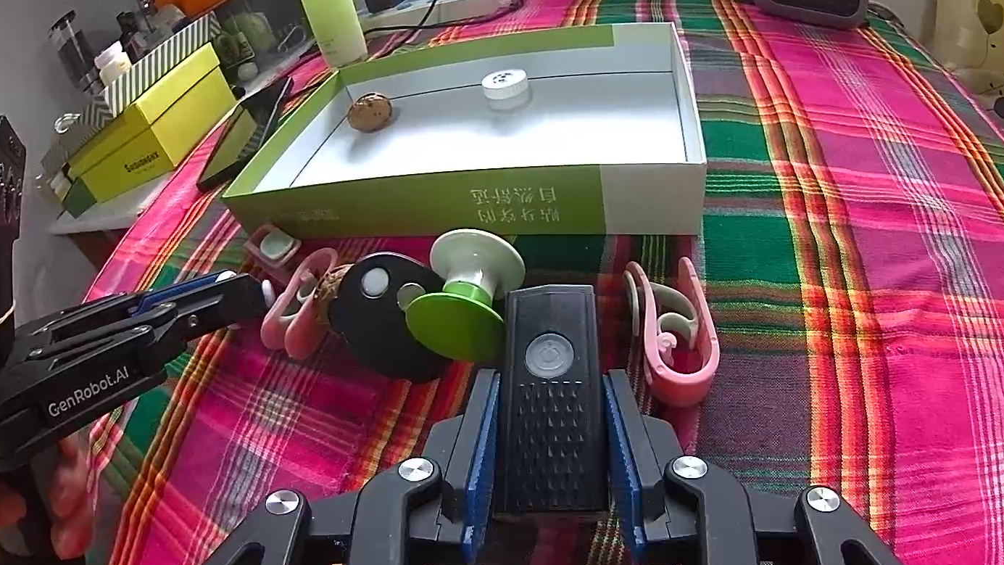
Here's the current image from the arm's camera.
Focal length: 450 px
To push the green-and-white spool seen at [463, 294] toward the pink clip seen at [672, 344], which side of the green-and-white spool seen at [463, 294] does my hand go on, right or left, from the camera's view?
=> left
Compared with the black remote seen at [554, 394], does the green-and-white spool seen at [463, 294] have more room between it and the photo's bottom edge?
=> yes
Seen from the camera, is the motion right or left when the hand shifts sideways from where the green-and-white spool seen at [463, 294] is to where the pink clip seen at [672, 344] is?
=> right
